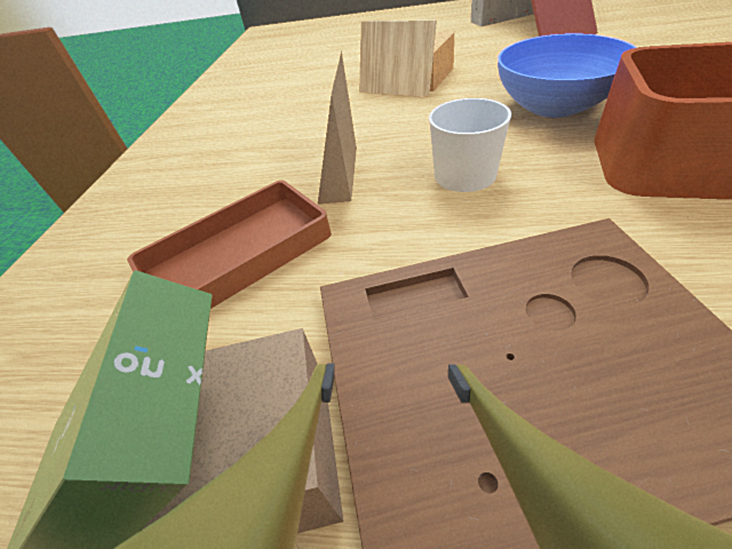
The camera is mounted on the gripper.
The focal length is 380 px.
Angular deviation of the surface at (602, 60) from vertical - 27°
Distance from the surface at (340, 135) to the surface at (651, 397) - 0.250 m
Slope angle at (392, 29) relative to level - 70°
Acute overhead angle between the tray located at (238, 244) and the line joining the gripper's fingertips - 39°
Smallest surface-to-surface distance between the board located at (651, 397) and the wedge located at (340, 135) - 0.100 m
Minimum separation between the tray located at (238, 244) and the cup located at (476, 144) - 0.103 m
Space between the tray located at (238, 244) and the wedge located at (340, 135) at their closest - 0.013 m
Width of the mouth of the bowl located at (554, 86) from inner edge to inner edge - 0.119 m
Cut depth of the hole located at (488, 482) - 0.005 m
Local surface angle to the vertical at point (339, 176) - 0°
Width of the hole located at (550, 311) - 0.026 m
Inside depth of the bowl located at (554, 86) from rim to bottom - 0.041 m
